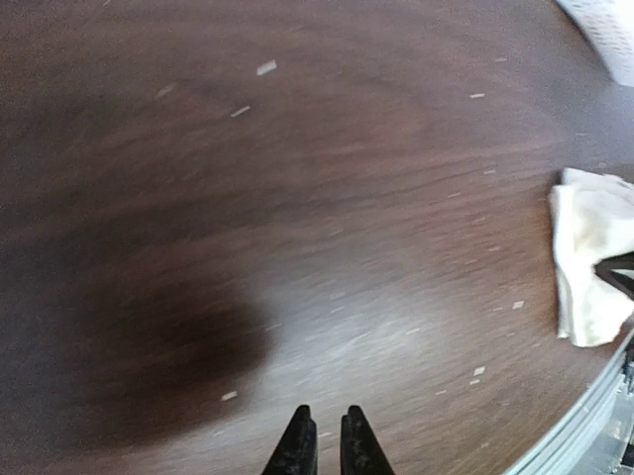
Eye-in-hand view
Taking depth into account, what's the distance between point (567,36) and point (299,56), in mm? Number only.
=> 314
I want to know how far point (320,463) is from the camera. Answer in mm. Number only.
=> 134
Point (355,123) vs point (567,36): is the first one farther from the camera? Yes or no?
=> No.
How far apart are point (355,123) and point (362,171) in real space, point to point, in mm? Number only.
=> 21
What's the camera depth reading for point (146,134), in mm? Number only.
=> 98
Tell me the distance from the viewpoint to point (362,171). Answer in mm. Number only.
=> 134
